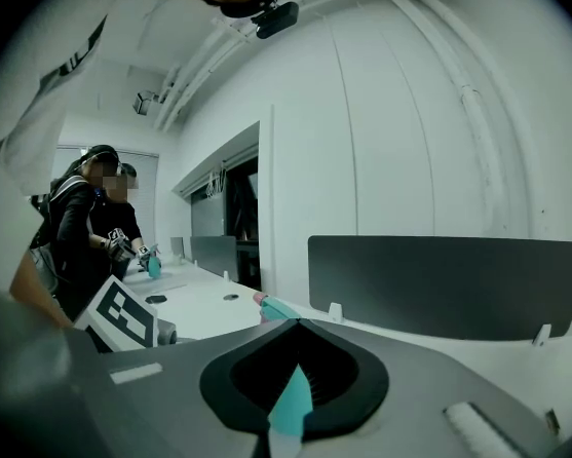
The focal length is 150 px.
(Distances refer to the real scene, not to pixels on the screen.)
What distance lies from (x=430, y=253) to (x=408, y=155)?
1.399 feet

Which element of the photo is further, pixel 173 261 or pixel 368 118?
pixel 173 261

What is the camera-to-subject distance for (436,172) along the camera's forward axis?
398mm

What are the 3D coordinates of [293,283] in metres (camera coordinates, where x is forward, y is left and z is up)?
(0.797, -0.036, -0.295)

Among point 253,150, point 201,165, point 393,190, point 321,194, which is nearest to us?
point 393,190

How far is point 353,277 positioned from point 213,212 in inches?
77.35

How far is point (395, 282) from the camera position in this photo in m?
0.296

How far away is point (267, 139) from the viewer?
34.37 inches

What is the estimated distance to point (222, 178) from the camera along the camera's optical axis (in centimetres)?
158.2

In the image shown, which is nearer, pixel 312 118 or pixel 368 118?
pixel 368 118

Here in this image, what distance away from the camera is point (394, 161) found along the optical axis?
19.43 inches

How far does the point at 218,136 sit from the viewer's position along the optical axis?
50.22 inches

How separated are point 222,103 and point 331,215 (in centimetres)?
160.5

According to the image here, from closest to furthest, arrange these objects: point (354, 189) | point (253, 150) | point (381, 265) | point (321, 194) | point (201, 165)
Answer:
1. point (381, 265)
2. point (354, 189)
3. point (321, 194)
4. point (253, 150)
5. point (201, 165)

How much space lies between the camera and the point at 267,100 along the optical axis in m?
0.901

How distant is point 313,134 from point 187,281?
106.1 centimetres

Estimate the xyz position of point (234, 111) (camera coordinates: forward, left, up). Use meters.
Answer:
(1.131, 0.448, 1.000)

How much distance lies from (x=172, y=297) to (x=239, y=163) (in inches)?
47.18

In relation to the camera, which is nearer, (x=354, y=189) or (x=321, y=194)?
(x=354, y=189)

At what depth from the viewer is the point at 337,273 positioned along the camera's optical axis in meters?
0.395

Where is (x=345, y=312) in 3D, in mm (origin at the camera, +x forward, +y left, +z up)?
(378, -164, -234)

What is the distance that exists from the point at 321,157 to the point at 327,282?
1.845ft

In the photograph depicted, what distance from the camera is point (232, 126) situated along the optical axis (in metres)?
1.136
